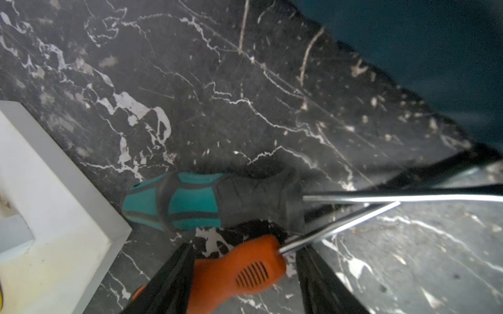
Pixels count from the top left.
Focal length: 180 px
### Can you tell me the distance from the gripper's fingers to the orange screwdriver at column 239, row 272 (cm)? Digits only.
1.7

